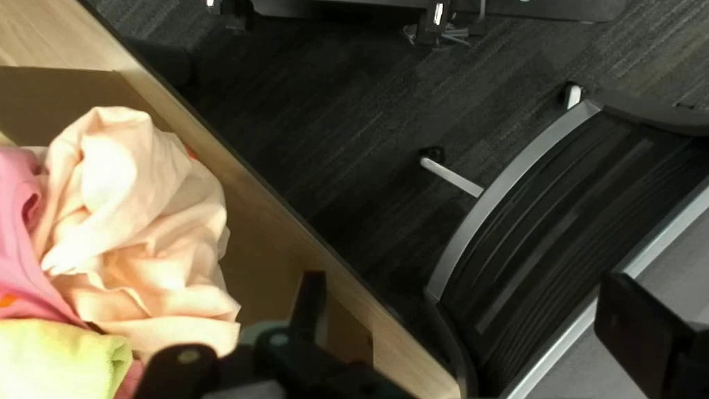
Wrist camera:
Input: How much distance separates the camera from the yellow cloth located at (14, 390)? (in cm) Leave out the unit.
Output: 33.1
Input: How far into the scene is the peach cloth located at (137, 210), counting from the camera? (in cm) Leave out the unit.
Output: 33.2
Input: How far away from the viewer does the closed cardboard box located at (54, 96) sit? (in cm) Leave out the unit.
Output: 46.3
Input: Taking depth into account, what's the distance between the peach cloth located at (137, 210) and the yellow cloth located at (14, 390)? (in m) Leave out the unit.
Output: 0.143
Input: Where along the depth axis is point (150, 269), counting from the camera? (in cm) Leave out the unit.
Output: 34.8
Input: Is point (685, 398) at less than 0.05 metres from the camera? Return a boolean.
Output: false
